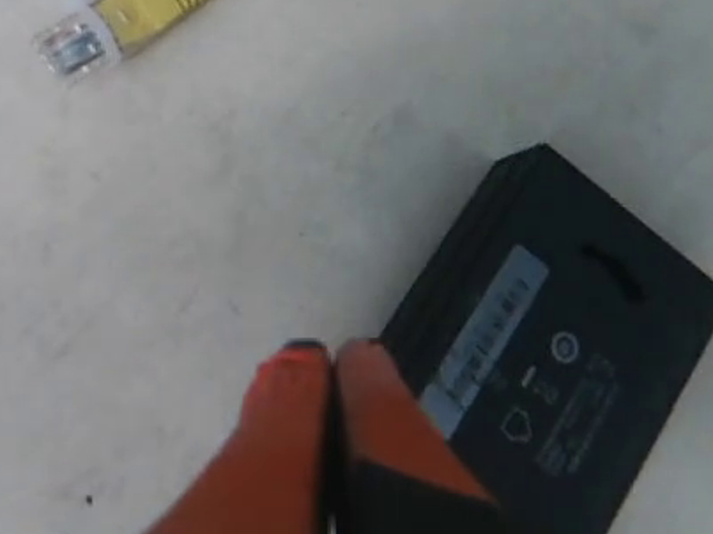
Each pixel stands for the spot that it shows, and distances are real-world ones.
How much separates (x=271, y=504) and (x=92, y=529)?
0.106 m

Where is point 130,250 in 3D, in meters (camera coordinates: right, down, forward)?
(-0.046, -0.003, 0.177)

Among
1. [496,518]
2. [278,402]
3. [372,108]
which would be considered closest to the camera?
[496,518]

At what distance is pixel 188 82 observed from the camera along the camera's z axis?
18.2 centimetres

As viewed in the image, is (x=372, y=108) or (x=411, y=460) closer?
(x=411, y=460)

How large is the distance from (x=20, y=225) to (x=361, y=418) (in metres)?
0.104

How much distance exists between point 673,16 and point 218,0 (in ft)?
0.379

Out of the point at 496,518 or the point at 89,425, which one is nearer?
the point at 496,518

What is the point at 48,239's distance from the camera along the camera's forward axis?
0.565 feet

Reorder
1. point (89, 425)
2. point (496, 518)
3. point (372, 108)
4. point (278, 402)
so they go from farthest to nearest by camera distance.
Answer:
1. point (372, 108)
2. point (89, 425)
3. point (278, 402)
4. point (496, 518)

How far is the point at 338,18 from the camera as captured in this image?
193 mm

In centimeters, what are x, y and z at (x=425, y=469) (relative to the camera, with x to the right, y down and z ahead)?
(0.6, 1.9, 8.6)

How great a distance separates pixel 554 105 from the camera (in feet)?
0.681

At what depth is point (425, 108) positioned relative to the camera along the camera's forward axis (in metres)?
0.198

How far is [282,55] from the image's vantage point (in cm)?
18.9

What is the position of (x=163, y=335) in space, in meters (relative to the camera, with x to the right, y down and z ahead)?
(-0.039, 0.014, 0.178)

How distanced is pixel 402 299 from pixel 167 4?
8.0 centimetres

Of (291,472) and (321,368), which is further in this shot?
(321,368)

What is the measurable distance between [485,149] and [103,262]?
0.292 ft

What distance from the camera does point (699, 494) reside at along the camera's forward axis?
211 mm

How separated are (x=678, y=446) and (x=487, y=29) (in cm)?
10.6

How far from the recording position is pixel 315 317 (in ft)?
0.614

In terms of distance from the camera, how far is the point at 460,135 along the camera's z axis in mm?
200
